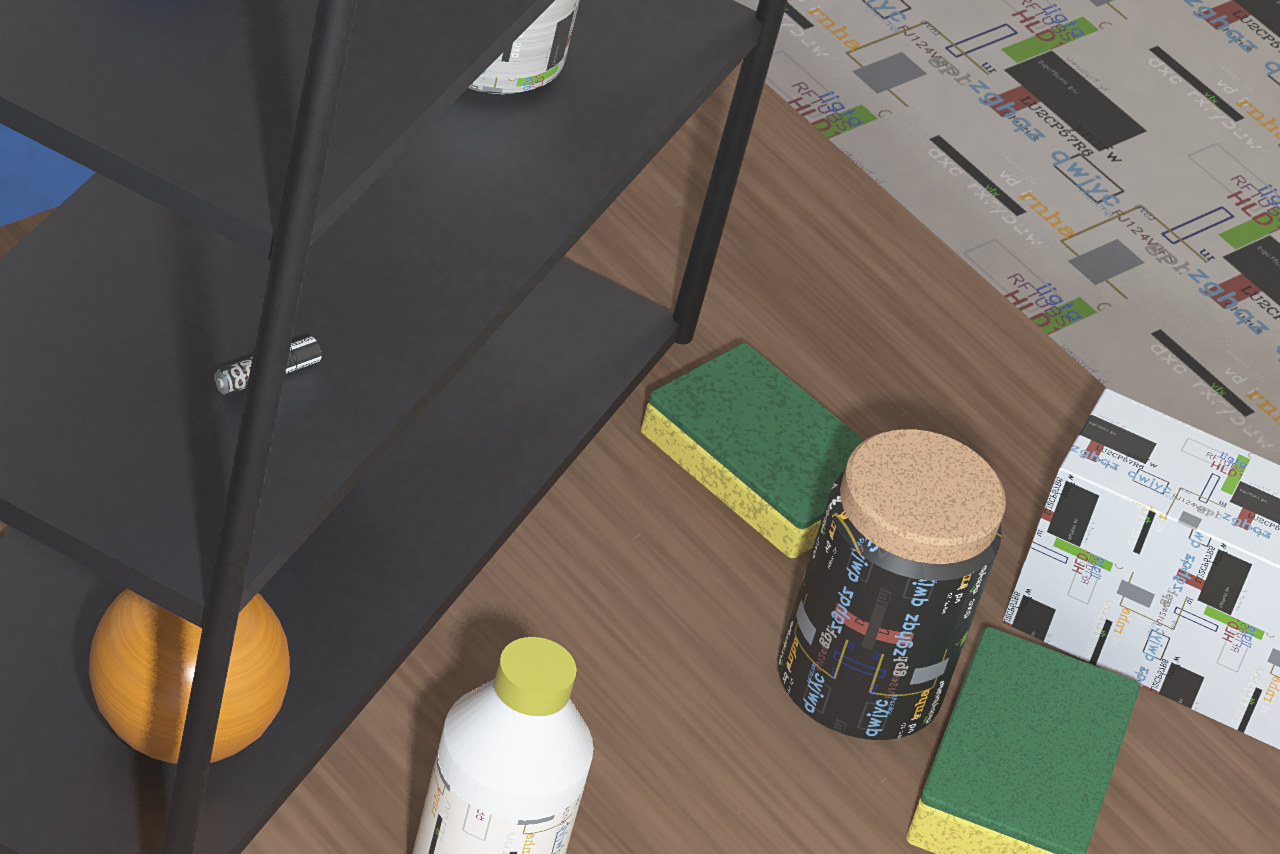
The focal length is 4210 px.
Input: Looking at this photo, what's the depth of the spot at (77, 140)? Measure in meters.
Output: 1.44
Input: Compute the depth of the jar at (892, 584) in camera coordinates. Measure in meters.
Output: 1.76
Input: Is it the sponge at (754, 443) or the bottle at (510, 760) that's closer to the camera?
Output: bottle
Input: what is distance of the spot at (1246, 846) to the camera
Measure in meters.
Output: 1.83
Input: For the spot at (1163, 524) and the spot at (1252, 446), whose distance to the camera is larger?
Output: spot at (1252, 446)
